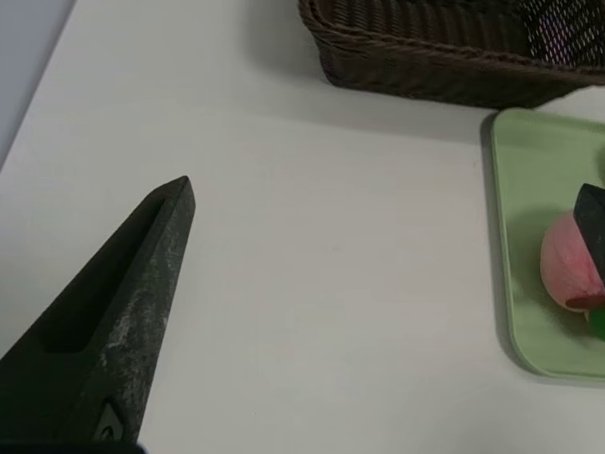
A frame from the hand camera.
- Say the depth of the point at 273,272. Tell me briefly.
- The point at 273,272 lies at roughly 41.7 centimetres from the camera.
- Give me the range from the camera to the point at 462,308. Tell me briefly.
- The point at 462,308 sits 41.7 centimetres from the camera.
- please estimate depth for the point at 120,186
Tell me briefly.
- Along the camera's viewing axis, the point at 120,186 is 43.8 centimetres out.
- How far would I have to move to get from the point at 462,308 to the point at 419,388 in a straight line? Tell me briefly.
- Measured point to point, the point at 462,308 and the point at 419,388 are 7.6 centimetres apart.
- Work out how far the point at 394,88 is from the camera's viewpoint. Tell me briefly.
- The distance from the camera to the point at 394,88 is 49.4 centimetres.
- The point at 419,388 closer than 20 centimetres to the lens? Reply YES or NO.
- NO
